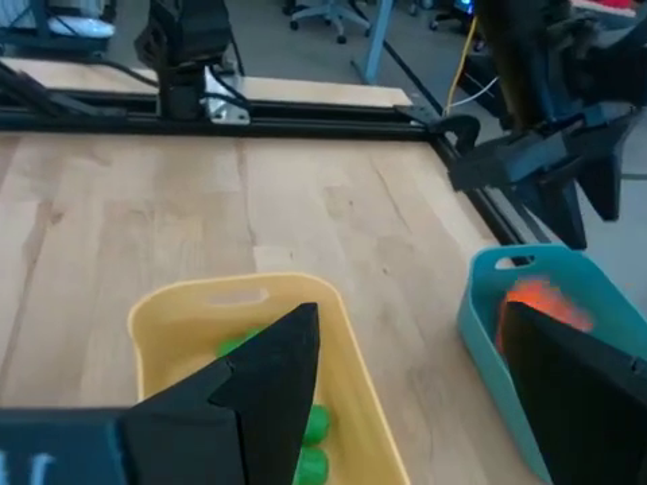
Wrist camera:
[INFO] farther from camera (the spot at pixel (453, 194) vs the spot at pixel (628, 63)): spot at pixel (453, 194)
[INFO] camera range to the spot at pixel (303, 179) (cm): 55
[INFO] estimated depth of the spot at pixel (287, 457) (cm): 8
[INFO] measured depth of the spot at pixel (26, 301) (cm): 37
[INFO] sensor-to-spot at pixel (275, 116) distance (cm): 64
